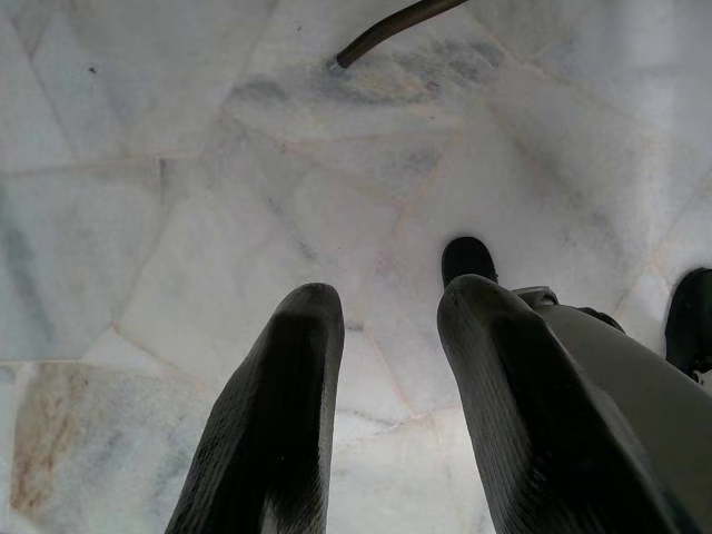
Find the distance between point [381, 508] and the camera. It's about 66.8 centimeters away.
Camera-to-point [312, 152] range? Approximately 66.9 centimeters.
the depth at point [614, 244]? That's 61.5 centimeters.
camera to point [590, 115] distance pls Its depth is about 61.5 centimeters.
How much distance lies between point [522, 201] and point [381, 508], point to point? About 49.1 centimeters.
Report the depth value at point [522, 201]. Looks like 62.9 centimeters.
